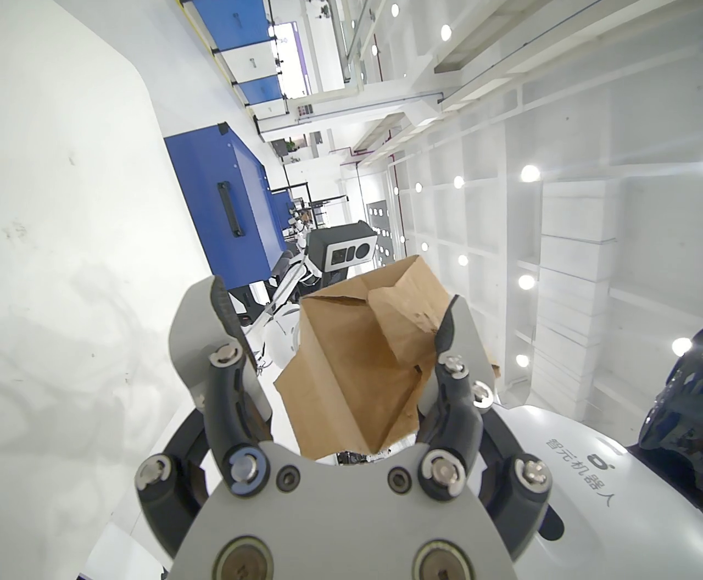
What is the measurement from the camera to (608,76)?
2363 mm

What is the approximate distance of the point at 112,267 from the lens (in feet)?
1.098

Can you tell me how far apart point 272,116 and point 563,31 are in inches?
207.03

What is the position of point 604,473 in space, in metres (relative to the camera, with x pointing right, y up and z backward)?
(0.250, -0.169, -0.224)

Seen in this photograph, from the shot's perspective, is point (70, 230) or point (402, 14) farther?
point (402, 14)

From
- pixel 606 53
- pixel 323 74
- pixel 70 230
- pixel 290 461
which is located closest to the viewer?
pixel 290 461

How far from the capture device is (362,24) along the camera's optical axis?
16.597 ft

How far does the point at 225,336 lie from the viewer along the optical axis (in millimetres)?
89

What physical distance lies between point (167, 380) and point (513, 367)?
5.758m

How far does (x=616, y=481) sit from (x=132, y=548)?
1.597 ft

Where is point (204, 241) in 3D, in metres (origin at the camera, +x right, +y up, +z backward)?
(-0.355, 0.143, -0.669)

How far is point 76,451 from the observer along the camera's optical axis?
22.5 centimetres

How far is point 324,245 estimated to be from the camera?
233mm

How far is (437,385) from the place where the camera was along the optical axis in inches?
3.65

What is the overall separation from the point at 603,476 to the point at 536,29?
490.3cm

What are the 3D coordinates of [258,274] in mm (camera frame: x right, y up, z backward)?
(-234, 62, -737)

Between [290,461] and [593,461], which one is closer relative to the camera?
[290,461]

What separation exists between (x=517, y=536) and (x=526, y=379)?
5.982 meters

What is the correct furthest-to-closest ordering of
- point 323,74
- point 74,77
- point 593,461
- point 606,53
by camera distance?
1. point 323,74
2. point 606,53
3. point 74,77
4. point 593,461

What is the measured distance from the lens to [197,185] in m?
0.636

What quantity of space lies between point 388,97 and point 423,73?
745 mm

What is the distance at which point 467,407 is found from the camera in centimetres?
7.8

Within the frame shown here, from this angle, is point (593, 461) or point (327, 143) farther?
point (327, 143)
